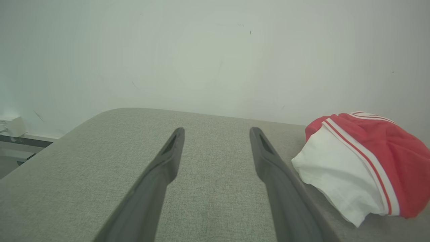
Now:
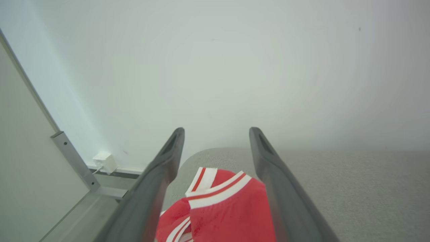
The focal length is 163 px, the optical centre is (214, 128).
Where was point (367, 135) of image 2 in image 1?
[250, 109]
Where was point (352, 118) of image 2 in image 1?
[240, 95]
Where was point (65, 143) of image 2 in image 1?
out of view
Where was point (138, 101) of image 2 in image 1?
[57, 59]
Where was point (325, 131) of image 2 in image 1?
[222, 104]
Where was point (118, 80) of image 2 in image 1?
[37, 34]
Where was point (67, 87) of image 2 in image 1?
out of view
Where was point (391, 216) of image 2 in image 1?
[231, 137]
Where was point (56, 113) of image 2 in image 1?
out of view
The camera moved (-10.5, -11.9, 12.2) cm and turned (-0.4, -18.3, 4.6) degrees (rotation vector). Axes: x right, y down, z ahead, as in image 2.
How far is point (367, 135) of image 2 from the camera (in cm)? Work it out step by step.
Match in image 1: (250, 109)
Lens distortion: too large to triangulate
Depth by eye ≈ 44.7 cm
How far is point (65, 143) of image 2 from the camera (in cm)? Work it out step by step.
Match in image 1: out of view, so can't triangulate
Depth by eye ≈ 59.7 cm
